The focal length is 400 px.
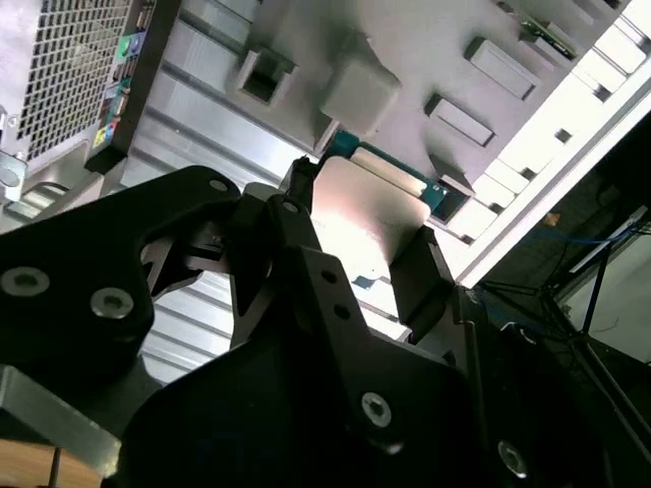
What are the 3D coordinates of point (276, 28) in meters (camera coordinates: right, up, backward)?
(-0.034, 0.151, -0.286)

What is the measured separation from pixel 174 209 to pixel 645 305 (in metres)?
1.669

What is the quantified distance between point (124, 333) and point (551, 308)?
1448mm

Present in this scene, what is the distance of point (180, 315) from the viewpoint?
444 millimetres

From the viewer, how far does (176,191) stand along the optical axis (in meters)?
0.098

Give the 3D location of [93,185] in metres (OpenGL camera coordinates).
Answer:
(-0.164, 0.039, -0.283)

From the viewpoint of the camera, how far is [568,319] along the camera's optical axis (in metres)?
1.209

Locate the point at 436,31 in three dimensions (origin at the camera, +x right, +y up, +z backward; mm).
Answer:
(81, 150, -285)

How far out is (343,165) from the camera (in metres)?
0.143

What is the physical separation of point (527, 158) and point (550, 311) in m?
1.125

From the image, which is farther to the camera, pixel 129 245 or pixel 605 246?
pixel 605 246

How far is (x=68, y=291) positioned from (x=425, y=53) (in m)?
0.295

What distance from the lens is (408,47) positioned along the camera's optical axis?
11.45 inches

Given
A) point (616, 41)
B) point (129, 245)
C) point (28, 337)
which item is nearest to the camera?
point (28, 337)

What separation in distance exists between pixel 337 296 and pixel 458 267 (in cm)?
34.6

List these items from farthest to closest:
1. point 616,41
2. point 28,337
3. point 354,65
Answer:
point 616,41, point 354,65, point 28,337

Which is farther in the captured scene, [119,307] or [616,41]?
[616,41]

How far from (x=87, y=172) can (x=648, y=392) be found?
2.092 meters

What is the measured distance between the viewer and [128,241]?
7.8 centimetres

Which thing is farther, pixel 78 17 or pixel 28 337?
pixel 78 17

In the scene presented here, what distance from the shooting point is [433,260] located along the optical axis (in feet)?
0.440

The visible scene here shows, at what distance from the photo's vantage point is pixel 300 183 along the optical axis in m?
0.135

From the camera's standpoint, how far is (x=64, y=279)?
0.065 metres
